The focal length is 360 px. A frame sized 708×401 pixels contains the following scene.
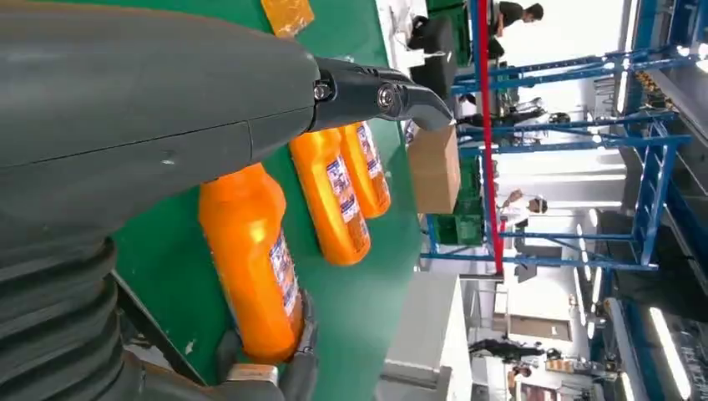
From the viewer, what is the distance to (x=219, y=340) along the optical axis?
0.403 meters

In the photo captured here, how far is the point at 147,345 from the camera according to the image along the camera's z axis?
35.3cm

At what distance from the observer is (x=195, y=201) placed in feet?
1.240

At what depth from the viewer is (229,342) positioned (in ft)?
1.294
